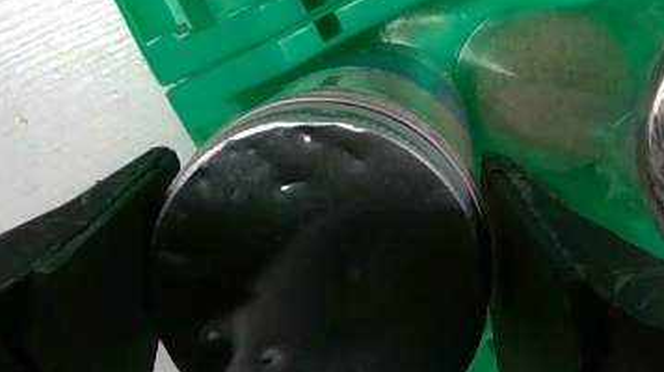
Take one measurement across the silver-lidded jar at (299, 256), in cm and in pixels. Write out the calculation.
True span ≈ 5.2 cm
Edge pixels: (152, 282), (484, 224)
Apparent span = sqrt((484 - 152)^2 + (282 - 224)^2) = 337 px
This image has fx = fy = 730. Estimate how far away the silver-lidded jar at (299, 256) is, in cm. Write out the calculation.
Distance from the camera = focal length * true span / apparent span = 730 * 5.2 / 337 = 11.3 cm
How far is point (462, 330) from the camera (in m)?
0.111
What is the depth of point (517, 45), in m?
0.251
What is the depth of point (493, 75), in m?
0.258
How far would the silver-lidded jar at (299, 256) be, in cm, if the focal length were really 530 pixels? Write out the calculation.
Distance from the camera = focal length * true span / apparent span = 530 * 5.2 / 337 = 8.2 cm
